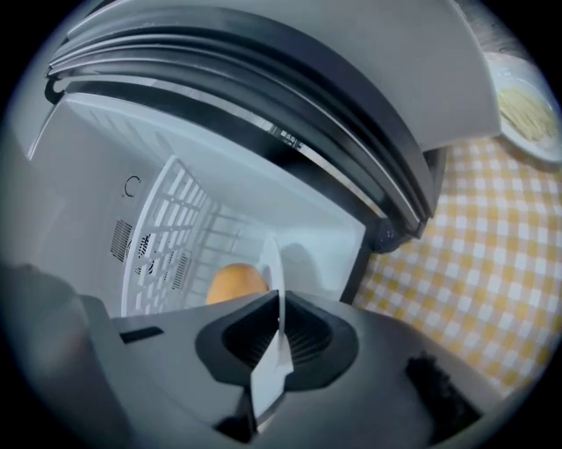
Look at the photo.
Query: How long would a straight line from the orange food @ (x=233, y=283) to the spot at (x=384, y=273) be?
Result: 15.6 centimetres
